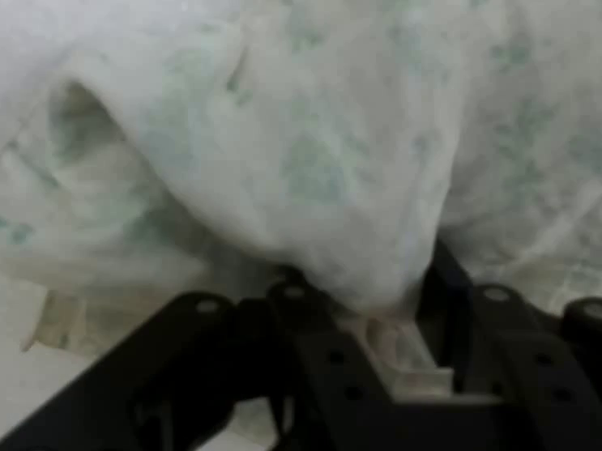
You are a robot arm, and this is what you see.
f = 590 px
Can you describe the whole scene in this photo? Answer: A piece of whitish fabric with a faded green print fills most of the view, bunched into soft folds. Black gripper fingers with visible round fasteners reach in from the bottom edge, and a pale surface shows at the lower left. The picture is rather blurry.
What is the distance between the camera and the spot at pixel [136, 415] in centimetres? Answer: Approximately 9.0 centimetres
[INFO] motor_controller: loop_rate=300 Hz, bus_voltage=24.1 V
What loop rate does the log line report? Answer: 300 Hz
Range to the spot at pixel [249, 244] in centimetres? Answer: Approximately 13.8 centimetres
Is the spot located at [309, 143] less than 6 centimetres from the camera? Answer: No
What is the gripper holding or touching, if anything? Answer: The gripper's black fingers appear to be gripping a fold of pale fabric with a green pattern.
